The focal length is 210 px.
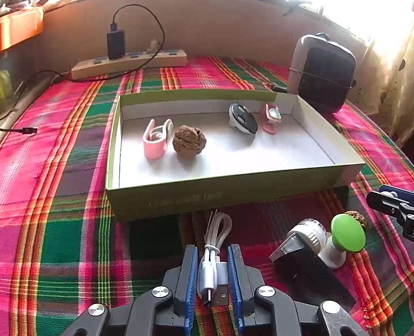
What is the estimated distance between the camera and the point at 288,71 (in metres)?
0.546

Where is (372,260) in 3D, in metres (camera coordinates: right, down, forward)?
(0.155, 0.079, 0.136)

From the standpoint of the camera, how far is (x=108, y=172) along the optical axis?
13.2 centimetres

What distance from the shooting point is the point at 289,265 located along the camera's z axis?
11.6 centimetres

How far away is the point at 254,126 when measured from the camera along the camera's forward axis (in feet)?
0.778

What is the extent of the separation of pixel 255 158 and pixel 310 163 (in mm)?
69

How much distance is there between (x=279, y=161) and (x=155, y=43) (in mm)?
405

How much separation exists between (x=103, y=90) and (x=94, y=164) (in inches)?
7.90

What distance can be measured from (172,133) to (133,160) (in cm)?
5.6

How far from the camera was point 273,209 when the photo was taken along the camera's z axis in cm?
16.8

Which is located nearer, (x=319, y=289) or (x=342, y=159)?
(x=319, y=289)

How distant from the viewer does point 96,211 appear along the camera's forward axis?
0.489 feet

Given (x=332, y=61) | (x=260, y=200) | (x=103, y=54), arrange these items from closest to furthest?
(x=260, y=200), (x=332, y=61), (x=103, y=54)

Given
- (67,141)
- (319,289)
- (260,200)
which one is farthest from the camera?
(67,141)

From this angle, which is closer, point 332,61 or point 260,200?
point 260,200

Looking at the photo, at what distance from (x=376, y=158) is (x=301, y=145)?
16.2cm

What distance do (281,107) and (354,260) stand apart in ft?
0.738

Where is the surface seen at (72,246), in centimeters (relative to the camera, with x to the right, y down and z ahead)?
(-10.0, 5.5, 12.4)

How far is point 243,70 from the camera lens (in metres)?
0.462

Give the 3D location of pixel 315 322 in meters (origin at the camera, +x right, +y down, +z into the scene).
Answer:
(0.040, 0.055, 0.053)

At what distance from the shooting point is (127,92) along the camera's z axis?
0.310 m

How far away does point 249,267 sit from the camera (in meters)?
0.089
